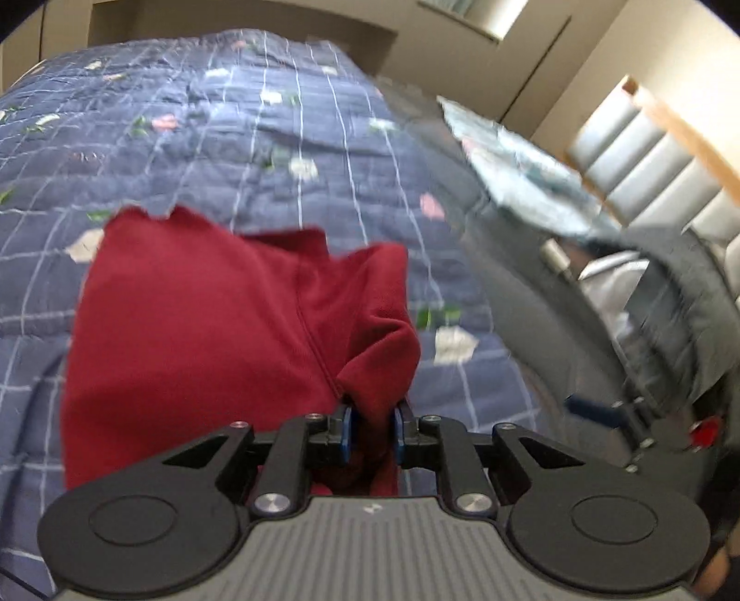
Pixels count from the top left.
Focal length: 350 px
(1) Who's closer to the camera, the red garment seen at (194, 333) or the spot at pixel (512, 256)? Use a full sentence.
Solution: Of the red garment seen at (194, 333) and the spot at pixel (512, 256), the camera is closer to the red garment seen at (194, 333).
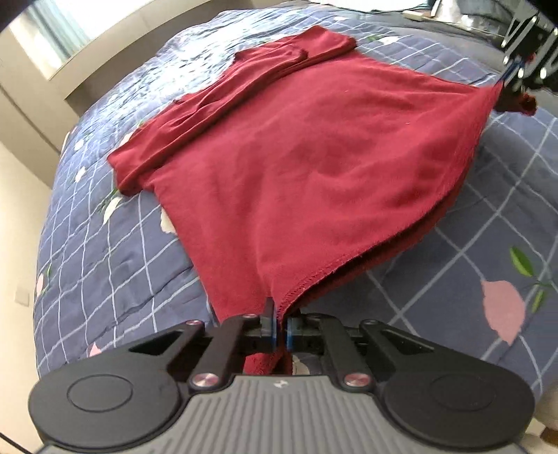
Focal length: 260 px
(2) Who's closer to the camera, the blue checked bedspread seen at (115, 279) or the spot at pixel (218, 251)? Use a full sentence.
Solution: Of the blue checked bedspread seen at (115, 279) and the spot at pixel (218, 251), the camera is closer to the spot at pixel (218, 251).
